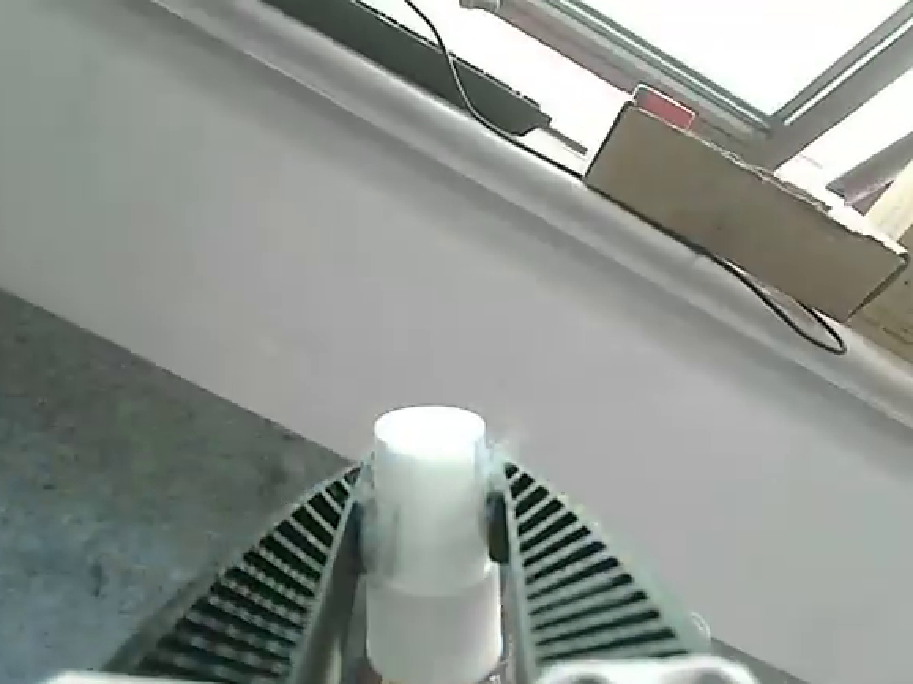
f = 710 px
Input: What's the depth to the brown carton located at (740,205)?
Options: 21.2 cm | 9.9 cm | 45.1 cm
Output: 45.1 cm
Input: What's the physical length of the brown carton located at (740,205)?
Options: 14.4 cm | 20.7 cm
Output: 20.7 cm
